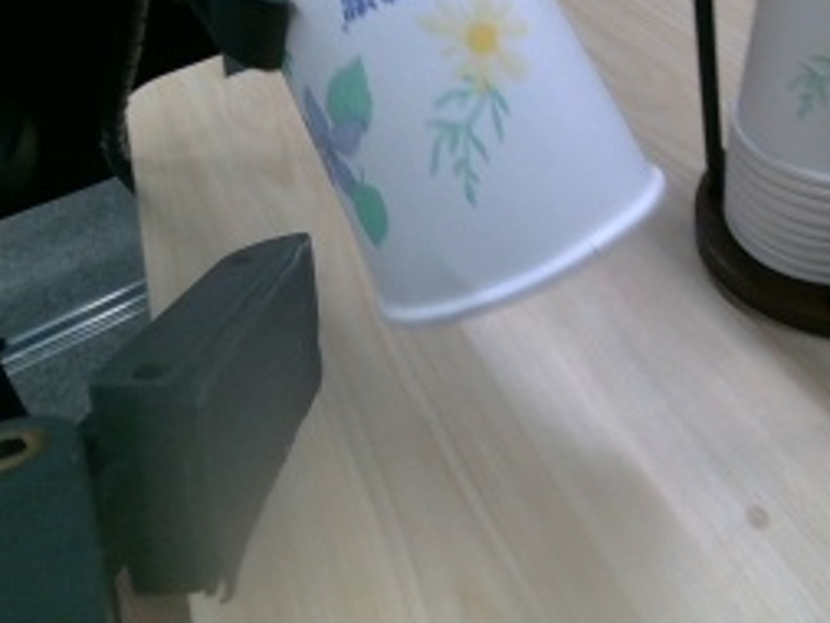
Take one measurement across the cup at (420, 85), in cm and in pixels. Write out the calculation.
Actual span ≈ 5.6 cm
Opposite edges: (314, 143), (560, 11)
Span in the image = sqrt((560 - 314)^2 + (143 - 11)^2) = 279 px
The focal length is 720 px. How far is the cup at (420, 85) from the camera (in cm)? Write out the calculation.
Distance from the camera = focal length * actual span / span in the image = 720 * 5.6 / 279 = 14.5 cm
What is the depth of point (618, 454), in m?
0.21
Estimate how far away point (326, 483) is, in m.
0.22
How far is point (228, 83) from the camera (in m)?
0.43
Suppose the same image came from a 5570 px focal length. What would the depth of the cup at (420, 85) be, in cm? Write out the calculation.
Distance from the camera = focal length * actual span / span in the image = 5570 * 5.6 / 279 = 111.8 cm
